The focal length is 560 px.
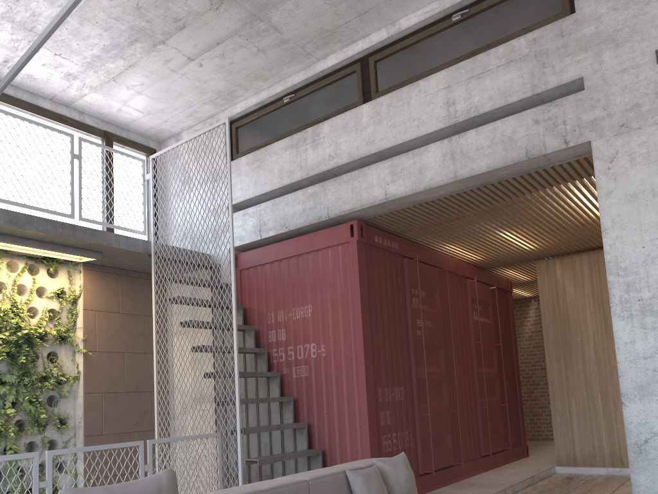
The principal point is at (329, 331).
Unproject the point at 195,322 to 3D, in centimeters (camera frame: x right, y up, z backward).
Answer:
(-145, 10, -613)

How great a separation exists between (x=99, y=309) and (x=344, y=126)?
12.0 ft

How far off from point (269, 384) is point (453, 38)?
4.15 metres

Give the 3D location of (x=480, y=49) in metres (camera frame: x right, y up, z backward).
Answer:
(1.44, 2.68, -5.35)

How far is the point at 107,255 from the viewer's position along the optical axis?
21.7 feet

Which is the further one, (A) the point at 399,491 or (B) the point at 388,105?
(B) the point at 388,105

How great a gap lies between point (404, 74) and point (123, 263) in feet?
13.0

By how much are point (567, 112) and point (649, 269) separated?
1.51 m

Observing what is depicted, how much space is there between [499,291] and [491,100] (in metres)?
4.84

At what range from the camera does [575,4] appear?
4766mm

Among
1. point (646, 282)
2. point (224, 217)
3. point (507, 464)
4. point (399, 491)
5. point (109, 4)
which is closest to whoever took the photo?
point (399, 491)

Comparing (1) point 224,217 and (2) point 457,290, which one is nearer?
(1) point 224,217

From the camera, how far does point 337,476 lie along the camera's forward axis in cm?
365

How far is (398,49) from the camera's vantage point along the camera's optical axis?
5914 mm

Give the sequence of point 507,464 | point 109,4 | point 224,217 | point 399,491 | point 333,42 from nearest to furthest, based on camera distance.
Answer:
point 399,491
point 109,4
point 333,42
point 224,217
point 507,464

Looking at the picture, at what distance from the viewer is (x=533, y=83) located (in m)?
4.95

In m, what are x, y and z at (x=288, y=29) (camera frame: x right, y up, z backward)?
(-0.42, 3.16, -5.89)

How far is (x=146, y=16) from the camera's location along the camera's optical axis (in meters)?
5.57

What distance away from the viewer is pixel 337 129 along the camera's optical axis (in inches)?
246

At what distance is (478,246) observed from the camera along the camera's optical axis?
7.83 meters

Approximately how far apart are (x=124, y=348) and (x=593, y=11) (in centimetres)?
611

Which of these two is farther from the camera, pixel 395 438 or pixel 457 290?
pixel 457 290

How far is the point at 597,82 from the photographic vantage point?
15.2 feet
